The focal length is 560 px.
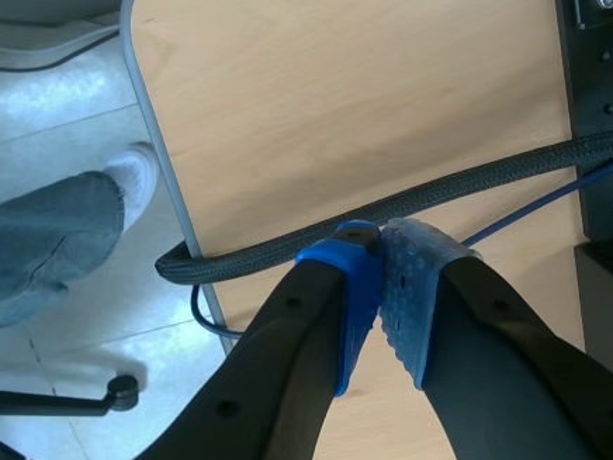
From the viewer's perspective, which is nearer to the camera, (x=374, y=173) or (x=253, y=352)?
(x=253, y=352)

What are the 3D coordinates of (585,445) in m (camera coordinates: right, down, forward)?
(0.032, 0.025, 0.063)

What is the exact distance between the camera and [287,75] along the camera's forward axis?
0.318 m

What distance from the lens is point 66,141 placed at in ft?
3.544

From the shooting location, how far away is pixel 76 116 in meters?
1.066

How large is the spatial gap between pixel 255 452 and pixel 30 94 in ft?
3.775

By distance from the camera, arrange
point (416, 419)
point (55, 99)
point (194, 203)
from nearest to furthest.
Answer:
point (194, 203)
point (416, 419)
point (55, 99)

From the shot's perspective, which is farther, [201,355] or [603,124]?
[201,355]

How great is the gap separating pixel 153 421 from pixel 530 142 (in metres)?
1.175

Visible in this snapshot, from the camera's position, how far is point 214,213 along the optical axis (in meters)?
0.344

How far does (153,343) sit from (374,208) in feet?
3.327

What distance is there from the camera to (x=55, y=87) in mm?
1050

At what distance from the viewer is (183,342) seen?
3.994 feet

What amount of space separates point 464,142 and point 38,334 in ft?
3.761

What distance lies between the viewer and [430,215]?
343 mm

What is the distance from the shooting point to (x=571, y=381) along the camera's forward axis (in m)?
0.072

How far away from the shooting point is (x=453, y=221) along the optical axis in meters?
0.344

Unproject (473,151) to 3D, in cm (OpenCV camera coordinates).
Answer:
(10.1, -4.8, 32.9)

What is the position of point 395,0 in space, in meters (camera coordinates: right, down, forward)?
(0.050, -0.128, 0.305)

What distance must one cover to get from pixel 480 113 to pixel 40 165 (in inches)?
39.11

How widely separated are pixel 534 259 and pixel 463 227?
53 millimetres

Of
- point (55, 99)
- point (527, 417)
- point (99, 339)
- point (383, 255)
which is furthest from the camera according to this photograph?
point (99, 339)

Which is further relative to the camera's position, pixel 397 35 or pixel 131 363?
pixel 131 363
